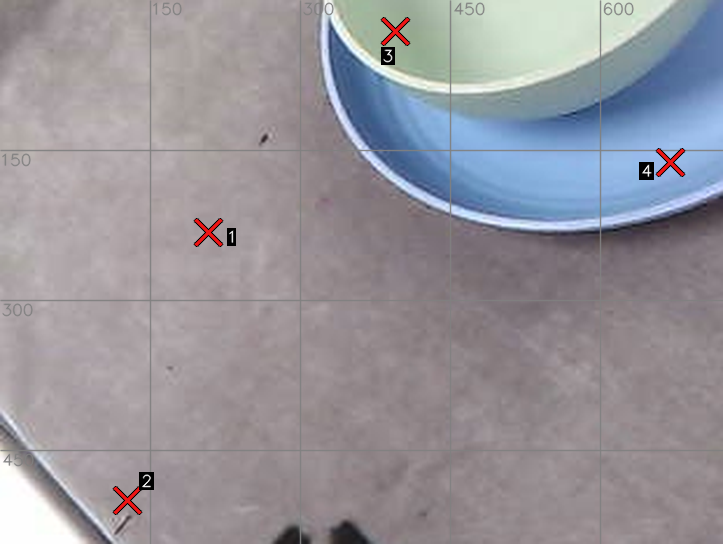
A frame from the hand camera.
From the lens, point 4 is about 35.0 centimetres away.
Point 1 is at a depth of 41.9 centimetres.
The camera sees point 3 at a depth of 38.6 centimetres.
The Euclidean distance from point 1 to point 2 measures 11.0 centimetres.
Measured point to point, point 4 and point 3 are 10.9 centimetres apart.
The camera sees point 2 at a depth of 38.2 centimetres.
